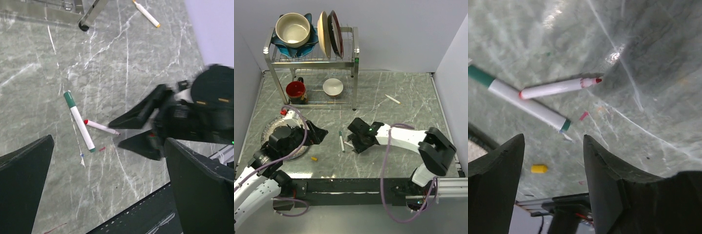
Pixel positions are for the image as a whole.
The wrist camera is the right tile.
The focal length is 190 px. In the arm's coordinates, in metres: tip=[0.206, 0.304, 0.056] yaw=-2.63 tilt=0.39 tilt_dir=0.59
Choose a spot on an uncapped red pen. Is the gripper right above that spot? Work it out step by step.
Uncapped red pen: pixel (559, 88)
Where the gripper would land: (574, 97)
Gap right in the picture ≈ -0.013 m
Gap up in the picture ≈ 0.012 m
Picture right, in the arm's axes = (cos(yaw), sin(yaw)) = (cos(-2.63), sin(-2.63)) = (-0.872, -0.490)
Picture up, in the arm's axes = (-sin(yaw), cos(yaw)) = (0.490, -0.872)
Move = gap right × picture right + gap up × picture up = -0.013 × (-0.872, -0.490) + 0.012 × (0.490, -0.872) = (0.017, -0.004) m
New position = tip + move = (0.206, 0.304) + (0.017, -0.004) = (0.223, 0.300) m
Distance to move = √(0.017² + (-0.004)²) = 0.017 m
Lined up (within 0.02 m)? 0.017 < 0.02, so yes
